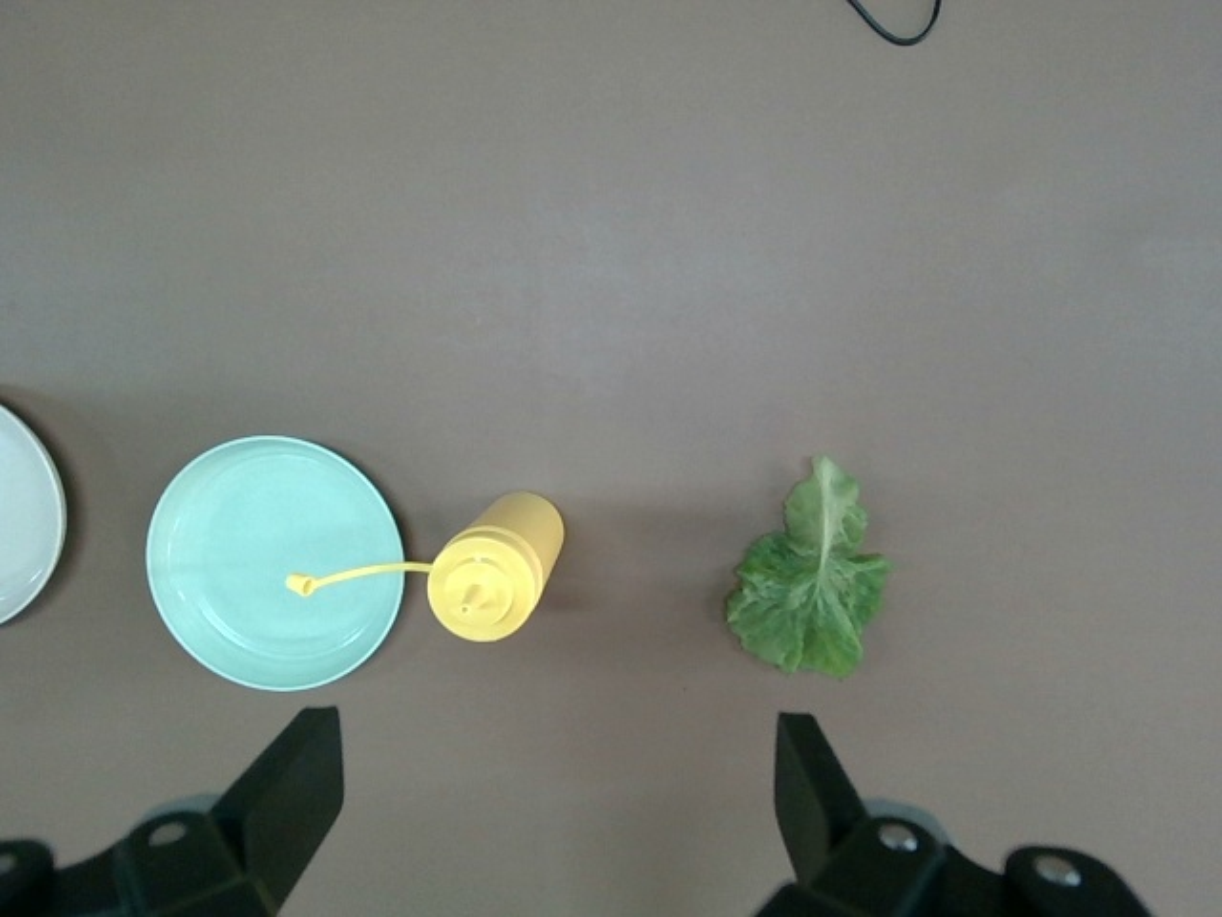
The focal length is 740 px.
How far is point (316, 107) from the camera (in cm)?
54.6
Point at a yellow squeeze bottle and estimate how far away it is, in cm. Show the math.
Pixel: (489, 574)
Endpoints: (457, 535), (541, 595)
Size in pixels = √((541 - 457)² + (595 - 535)²) = 103 px
Physical size ≈ 5.8 cm
Depth = focal length · physical size / size in pixels = 740 · 5.8 / 103 = 41.7 cm
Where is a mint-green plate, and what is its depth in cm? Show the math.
Pixel: (270, 507)
Endpoints: (274, 436), (274, 688)
Size in pixels = 688 - 436 = 252 px
Physical size ≈ 19.6 cm
Depth = focal length · physical size / size in pixels = 740 · 19.6 / 252 = 57.6 cm
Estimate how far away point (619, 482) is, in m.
0.573
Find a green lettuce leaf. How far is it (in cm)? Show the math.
Pixel: (799, 610)
Endpoints: (771, 662), (859, 507)
Size in pixels = √((859 - 771)² + (662 - 507)²) = 178 px
Physical size ≈ 13.7 cm
Depth = focal length · physical size / size in pixels = 740 · 13.7 / 178 = 57.0 cm
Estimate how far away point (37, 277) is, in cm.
56.2
